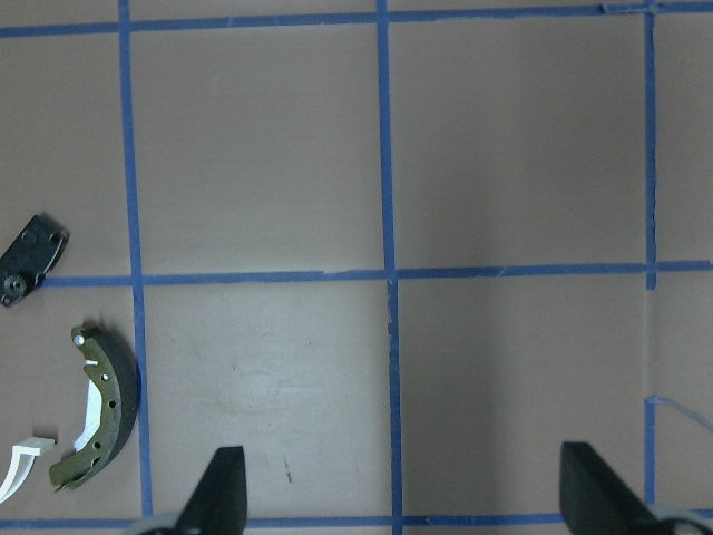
- Would a move to the left bring the gripper in line with the brake shoe at (106, 408)? Yes or no?
- yes
- Does the TCP fall short of the brake shoe at (106, 408) after 16 cm along its heading? Yes or no?
- yes
